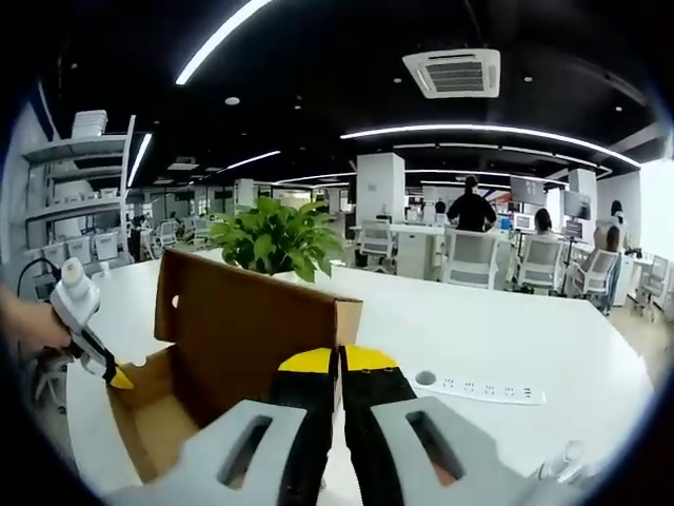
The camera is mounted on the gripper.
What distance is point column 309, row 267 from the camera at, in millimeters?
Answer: ~585 millimeters
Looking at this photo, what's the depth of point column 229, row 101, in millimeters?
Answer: ~2381 millimeters
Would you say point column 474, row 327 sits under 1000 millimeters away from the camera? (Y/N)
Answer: Y
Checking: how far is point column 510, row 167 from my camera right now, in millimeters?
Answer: ~4368 millimeters
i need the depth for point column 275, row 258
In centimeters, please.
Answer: ~55.0 centimeters
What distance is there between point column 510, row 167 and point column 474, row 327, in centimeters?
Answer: ~625.8 centimeters
